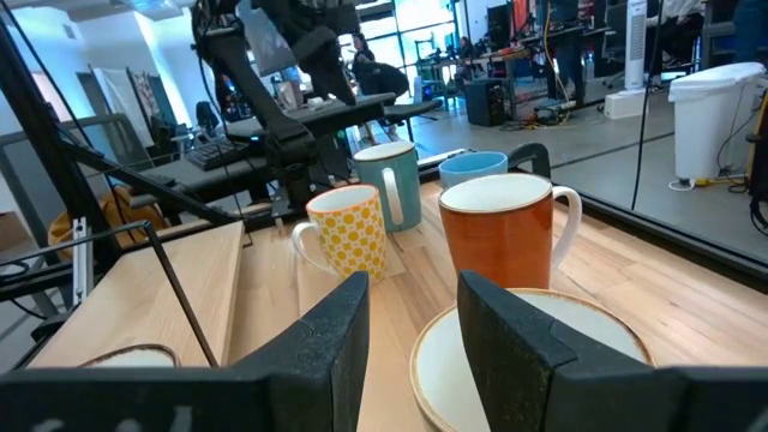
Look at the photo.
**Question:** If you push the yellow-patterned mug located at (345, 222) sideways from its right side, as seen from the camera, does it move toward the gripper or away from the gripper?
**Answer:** Away from the gripper.

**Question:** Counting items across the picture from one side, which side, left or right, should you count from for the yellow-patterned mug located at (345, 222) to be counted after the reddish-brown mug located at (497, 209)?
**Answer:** Right.

